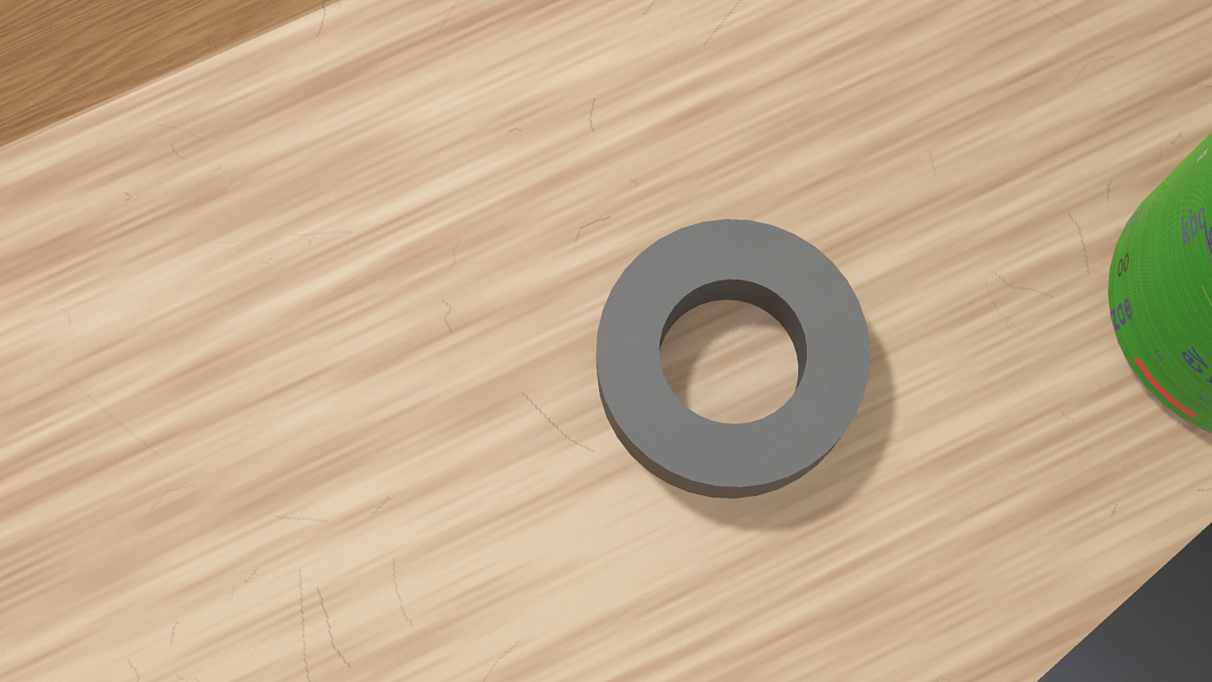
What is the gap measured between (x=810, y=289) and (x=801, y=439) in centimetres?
3.3

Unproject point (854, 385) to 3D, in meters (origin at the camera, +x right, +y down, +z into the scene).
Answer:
(0.054, 0.010, 0.387)

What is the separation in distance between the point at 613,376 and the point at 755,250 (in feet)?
0.137

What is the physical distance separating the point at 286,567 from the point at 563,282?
8.9 cm

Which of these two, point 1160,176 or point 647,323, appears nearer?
point 647,323

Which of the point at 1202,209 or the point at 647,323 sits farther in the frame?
the point at 647,323

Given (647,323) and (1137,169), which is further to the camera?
(1137,169)

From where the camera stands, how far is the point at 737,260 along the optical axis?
15.46 inches

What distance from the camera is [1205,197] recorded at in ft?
1.112

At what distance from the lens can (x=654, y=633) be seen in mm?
394

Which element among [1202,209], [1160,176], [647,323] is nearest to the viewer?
[1202,209]

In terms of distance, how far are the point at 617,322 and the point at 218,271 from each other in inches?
3.74

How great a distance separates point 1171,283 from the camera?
1.187 ft

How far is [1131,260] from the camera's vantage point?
1.274 feet

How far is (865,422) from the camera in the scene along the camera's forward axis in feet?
1.326

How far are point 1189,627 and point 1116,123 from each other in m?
0.117

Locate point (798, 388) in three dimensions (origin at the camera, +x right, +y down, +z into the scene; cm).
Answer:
(4.1, 1.0, 38.6)

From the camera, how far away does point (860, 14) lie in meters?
0.425

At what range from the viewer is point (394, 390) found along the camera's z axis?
1.333 ft

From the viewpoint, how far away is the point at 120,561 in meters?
0.398

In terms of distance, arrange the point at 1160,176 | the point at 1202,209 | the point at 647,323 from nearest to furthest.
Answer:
the point at 1202,209 < the point at 647,323 < the point at 1160,176

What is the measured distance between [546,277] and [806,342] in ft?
0.207

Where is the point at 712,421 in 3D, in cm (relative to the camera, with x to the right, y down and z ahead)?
(2.3, 1.7, 38.5)
